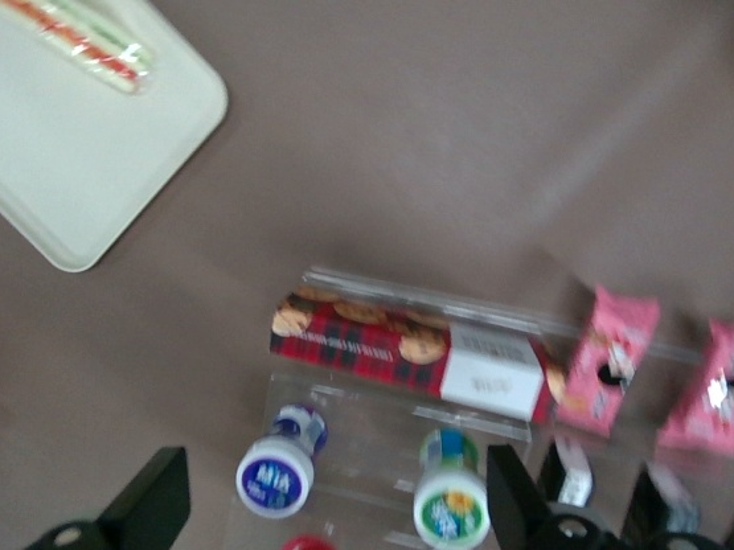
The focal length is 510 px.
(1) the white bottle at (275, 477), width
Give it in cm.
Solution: The estimated width of the white bottle at (275, 477) is 5.0 centimeters.
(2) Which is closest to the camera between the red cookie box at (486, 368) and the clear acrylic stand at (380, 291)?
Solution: The red cookie box at (486, 368) and the clear acrylic stand at (380, 291) differ in depth, and the closer of them is the red cookie box.
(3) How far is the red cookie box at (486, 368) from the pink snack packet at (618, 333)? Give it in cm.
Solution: Taking depth into account, the red cookie box at (486, 368) and the pink snack packet at (618, 333) are 12.5 centimeters apart.
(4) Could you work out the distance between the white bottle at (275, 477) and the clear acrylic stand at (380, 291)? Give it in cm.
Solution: The segment joining the white bottle at (275, 477) and the clear acrylic stand at (380, 291) has a length of 20.9 centimeters.
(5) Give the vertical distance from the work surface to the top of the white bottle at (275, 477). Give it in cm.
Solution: The top of the white bottle at (275, 477) is 17.0 centimeters above the work surface.
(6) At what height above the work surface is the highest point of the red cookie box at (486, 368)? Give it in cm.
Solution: Measured up from the work surface, the highest point of the red cookie box at (486, 368) is at 11.2 centimeters.
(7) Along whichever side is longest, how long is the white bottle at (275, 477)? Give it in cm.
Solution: End to end, the white bottle at (275, 477) spans about 9.0 centimeters.
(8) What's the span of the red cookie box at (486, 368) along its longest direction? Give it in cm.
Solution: The span of the red cookie box at (486, 368) along its longest direction is 22.0 centimeters.
